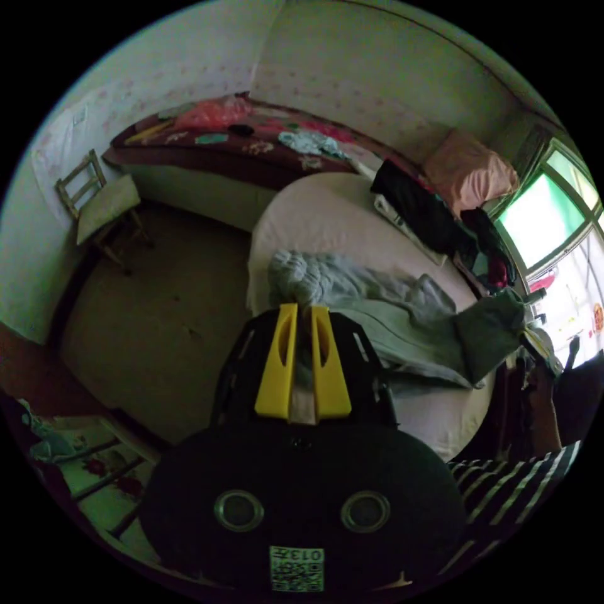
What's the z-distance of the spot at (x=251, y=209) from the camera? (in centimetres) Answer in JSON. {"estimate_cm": 81.8}
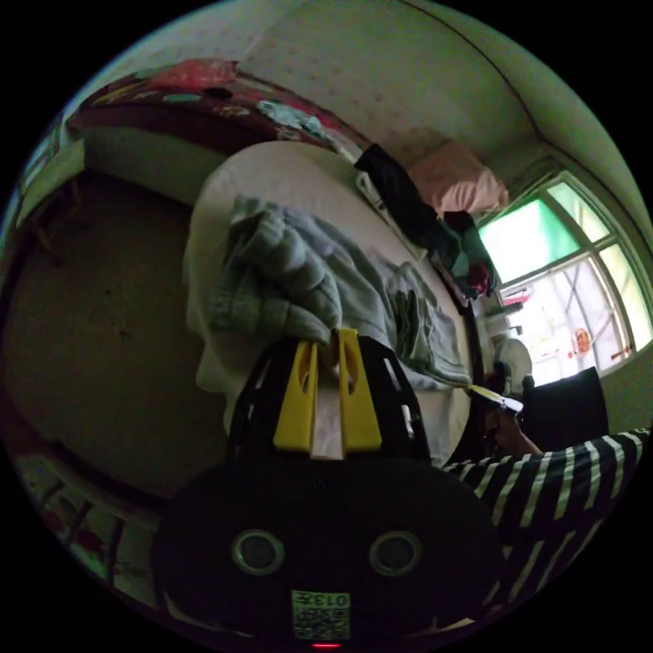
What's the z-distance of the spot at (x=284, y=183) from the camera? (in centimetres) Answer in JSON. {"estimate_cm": 28.2}
